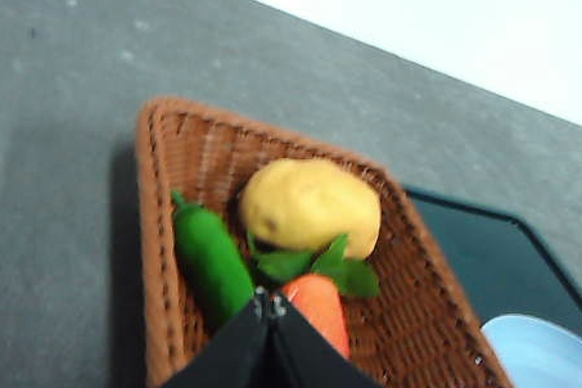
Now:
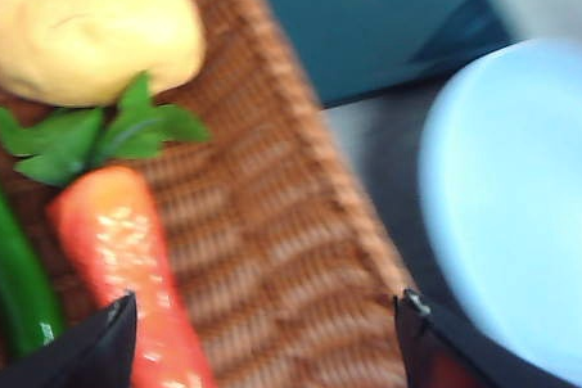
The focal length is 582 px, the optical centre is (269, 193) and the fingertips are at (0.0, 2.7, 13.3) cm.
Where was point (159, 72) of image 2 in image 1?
[353, 240]
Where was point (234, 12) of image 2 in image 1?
[404, 222]
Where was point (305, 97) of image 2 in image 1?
[454, 280]
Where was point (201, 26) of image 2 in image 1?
[381, 224]
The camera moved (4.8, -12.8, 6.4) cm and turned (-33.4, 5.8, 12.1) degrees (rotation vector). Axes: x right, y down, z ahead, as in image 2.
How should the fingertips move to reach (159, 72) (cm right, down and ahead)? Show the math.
Same point in image 1: (353, 240)
Lens distortion: small
Corrected for the turn = (353, 240) rotated by (33.4, -5.8, -12.1) degrees = (269, -139)
Parallax in y = -139 - 72 = -211 px
Pixels from centre = -139 - 193 = -332 px
Depth = (focal length × move down - pixels from centre × move ahead) / parallax = (582 × (-12.8) - (-332) × 6.4) / (-211) = (-7449.6 - (-2124.8)) / (-211) = -5324.8 / (-211) = 25.2 cm
Right of the camera = (x - centre x) × depth / focal length = (159 - 269) × 25.2 / 582 = -4.8 cm
Down from the camera = (y - centre y) × depth / focal length = (72 - 193) × 25.2 / 582 = -5.2 cm
From the fingertips = (right, down, depth) - fingertips = (-4.8, -5.2, 25.2) - (0.0, 2.7, 13.3) = (-4.8, -7.9, 11.9) cm
Between the fingers? no
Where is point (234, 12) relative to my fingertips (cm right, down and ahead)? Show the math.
Same point in image 1: (404, 222)
Lens distortion: small
Corrected for the turn = (404, 222) rotated by (33.4, -5.8, -12.1) degrees = (323, -174)
Parallax in y = -174 - 12 = -186 px
Pixels from centre = -174 - 193 = -367 px
Depth = (focal length × move down - pixels from centre × move ahead) / parallax = (582 × (-12.8) - (-367) × 6.4) / (-186) = (-7449.6 - (-2348.8)) / (-186) = -5100.8 / (-186) = 27.4 cm
Right of the camera = (x - centre x) × depth / focal length = (234 - 269) × 27.4 / 582 = -1.6 cm
Down from the camera = (y - centre y) × depth / focal length = (12 - 193) × 27.4 / 582 = -8.5 cm
From the fingertips = (right, down, depth) - fingertips = (-1.6, -8.5, 27.4) - (0.0, 2.7, 13.3) = (-1.6, -11.2, 14.1) cm
Between the fingers? no
